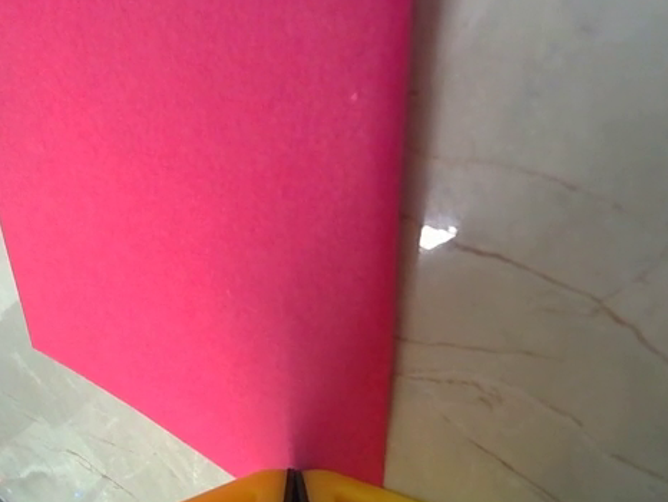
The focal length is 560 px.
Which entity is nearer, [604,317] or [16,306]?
[604,317]

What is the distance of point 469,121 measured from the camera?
5.2 cm

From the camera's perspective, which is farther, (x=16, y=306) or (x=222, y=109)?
(x=16, y=306)

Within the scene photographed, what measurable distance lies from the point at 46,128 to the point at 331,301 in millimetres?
63

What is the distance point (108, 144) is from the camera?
0.089 meters

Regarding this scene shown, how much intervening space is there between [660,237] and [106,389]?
114mm

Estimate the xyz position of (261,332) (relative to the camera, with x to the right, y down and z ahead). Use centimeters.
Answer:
(-1.1, 1.2, 8.4)

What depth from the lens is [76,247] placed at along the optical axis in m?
0.108

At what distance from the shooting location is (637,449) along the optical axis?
0.055 metres

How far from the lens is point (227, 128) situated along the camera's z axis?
0.072 m

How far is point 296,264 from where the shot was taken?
74 millimetres

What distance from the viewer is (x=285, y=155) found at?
0.224 feet

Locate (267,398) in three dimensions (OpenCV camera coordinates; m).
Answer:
(-0.011, 0.024, 0.090)

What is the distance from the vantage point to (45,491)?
0.198 m

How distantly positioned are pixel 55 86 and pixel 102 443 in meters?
0.093

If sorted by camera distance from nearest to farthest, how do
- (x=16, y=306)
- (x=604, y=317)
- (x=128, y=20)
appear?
(x=604, y=317)
(x=128, y=20)
(x=16, y=306)

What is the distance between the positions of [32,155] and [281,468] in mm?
74

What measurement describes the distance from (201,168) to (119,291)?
40 millimetres

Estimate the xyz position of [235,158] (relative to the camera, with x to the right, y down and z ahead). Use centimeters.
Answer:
(-1.3, -1.2, 7.4)

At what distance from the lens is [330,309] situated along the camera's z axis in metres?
0.074

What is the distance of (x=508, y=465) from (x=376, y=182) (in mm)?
36

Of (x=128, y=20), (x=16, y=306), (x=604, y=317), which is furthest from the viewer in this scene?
(x=16, y=306)

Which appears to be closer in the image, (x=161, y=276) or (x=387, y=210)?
(x=387, y=210)
